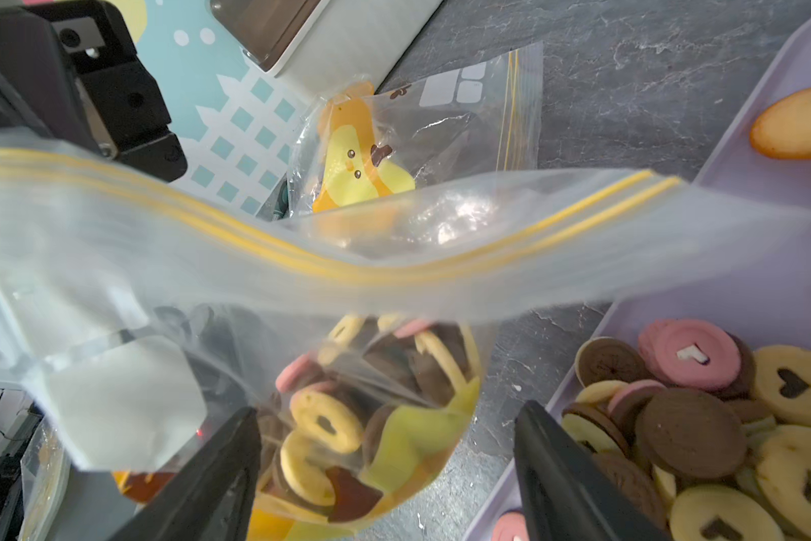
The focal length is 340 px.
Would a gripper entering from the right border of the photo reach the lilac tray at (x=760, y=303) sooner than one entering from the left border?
Yes

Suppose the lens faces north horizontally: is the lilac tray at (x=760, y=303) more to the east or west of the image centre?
East

